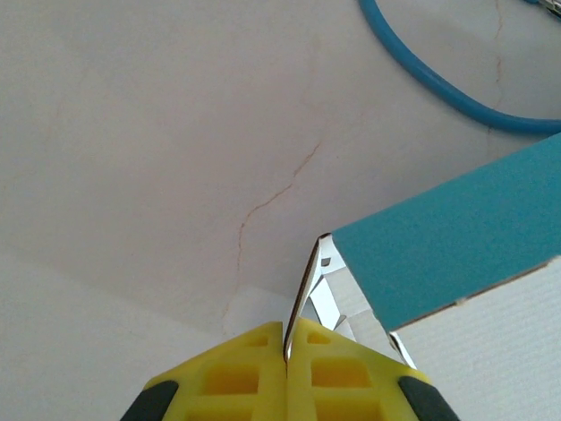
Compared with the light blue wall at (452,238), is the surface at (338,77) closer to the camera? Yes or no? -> No.
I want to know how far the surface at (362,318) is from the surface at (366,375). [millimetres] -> As the crow flies, the surface at (362,318) to the surface at (366,375) is 136 millimetres.
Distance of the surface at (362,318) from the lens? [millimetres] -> From where the picture was taken, the surface at (362,318) is about 196 millimetres away.
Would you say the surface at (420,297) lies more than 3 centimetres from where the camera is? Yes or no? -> Yes.
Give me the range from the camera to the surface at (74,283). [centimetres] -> The estimated depth of the surface at (74,283) from the camera is 20.9 centimetres.
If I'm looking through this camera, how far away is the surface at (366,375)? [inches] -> The surface at (366,375) sits 2.6 inches from the camera.
